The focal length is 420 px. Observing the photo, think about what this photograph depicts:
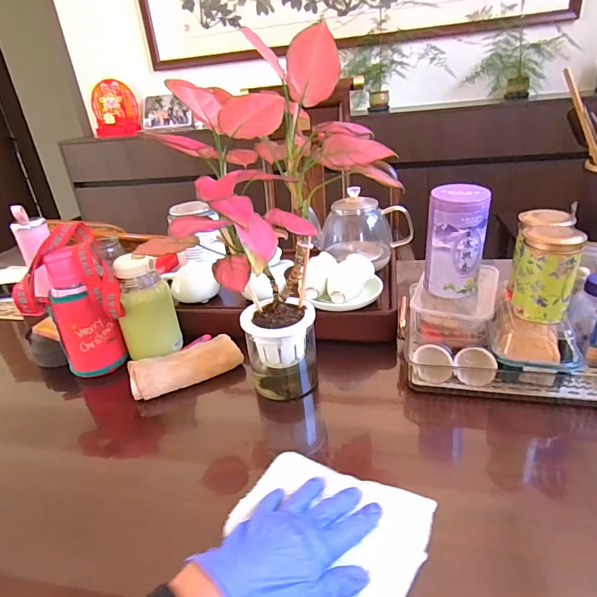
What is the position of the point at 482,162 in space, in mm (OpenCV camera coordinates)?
(880, -649, 1990)

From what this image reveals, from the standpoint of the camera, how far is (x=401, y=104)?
2014mm

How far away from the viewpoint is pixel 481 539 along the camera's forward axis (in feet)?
6.014

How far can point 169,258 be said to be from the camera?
2.948 feet

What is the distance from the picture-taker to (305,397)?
646 mm

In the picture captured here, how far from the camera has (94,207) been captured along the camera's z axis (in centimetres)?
232.5

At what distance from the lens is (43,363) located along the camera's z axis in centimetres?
73.3

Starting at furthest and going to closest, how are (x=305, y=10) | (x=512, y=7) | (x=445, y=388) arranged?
(x=305, y=10), (x=512, y=7), (x=445, y=388)

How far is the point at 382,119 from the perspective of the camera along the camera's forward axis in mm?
1999

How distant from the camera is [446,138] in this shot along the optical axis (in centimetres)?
197.8

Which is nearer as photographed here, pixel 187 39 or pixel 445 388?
pixel 445 388

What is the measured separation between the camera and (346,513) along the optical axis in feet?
1.346

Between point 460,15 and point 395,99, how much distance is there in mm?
488

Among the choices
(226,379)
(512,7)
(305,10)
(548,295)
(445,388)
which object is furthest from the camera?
(305,10)

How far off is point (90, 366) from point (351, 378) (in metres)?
0.453

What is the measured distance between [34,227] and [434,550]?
2039 millimetres

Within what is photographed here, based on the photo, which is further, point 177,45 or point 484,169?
point 177,45

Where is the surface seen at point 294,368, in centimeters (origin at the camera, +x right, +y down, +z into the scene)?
(-0.6, 10.5, 62.2)

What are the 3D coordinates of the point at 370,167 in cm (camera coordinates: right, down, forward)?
(9.0, -16.3, 51.7)

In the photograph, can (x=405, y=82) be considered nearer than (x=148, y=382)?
No

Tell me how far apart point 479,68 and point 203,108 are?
1919mm

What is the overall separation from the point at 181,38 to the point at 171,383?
2.234m

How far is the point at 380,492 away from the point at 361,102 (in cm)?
204.8
